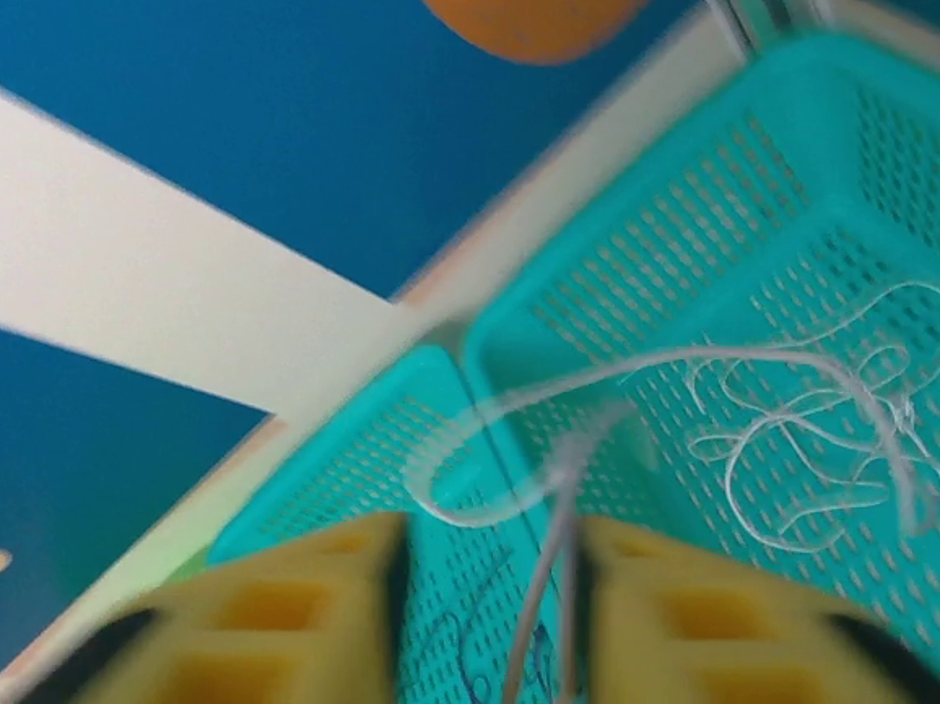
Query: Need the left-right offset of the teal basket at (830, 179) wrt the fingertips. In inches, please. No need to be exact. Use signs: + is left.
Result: -8
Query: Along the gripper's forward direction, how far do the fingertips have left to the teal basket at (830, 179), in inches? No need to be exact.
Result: 12
